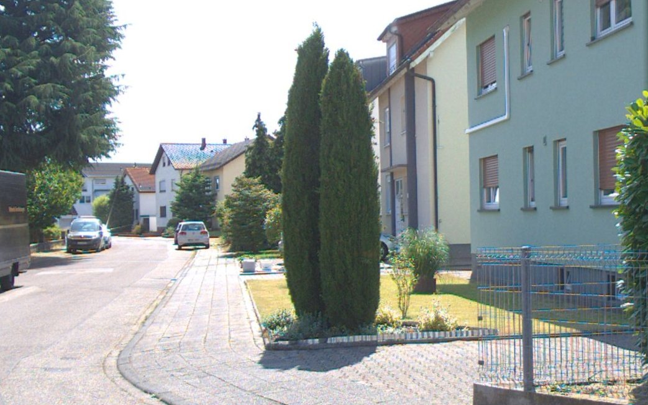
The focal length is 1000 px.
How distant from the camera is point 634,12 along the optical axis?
15473 millimetres

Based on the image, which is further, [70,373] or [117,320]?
[117,320]

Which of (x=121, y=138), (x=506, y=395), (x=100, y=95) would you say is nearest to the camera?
(x=506, y=395)

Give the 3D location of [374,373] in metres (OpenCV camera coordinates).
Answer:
(0.51, 1.64, 10.08)

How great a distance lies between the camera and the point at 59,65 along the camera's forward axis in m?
42.7

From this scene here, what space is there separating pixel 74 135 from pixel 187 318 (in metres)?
27.5

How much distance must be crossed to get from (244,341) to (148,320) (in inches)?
201

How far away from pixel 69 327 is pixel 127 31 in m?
33.1

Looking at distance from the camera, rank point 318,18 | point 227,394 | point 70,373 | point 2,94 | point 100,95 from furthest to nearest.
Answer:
point 100,95
point 2,94
point 318,18
point 70,373
point 227,394

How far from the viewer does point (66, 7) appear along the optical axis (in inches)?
1828

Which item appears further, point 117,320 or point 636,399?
point 117,320

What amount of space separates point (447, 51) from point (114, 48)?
2046cm

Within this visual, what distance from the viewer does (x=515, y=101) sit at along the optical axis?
22.2 meters

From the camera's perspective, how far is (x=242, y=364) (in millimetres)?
11263

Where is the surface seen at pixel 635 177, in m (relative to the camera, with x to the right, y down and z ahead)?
(2.28, -0.18, 7.19)

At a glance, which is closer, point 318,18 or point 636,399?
point 636,399

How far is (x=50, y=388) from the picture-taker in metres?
10.5

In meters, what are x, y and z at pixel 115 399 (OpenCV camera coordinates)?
(-1.98, 1.79, 9.70)

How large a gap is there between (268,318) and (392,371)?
585 centimetres

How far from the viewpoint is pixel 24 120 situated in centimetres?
4114

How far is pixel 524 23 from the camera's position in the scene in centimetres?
2153

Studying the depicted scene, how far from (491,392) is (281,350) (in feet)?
14.5

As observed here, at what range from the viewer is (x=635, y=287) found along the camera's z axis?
7.19 meters
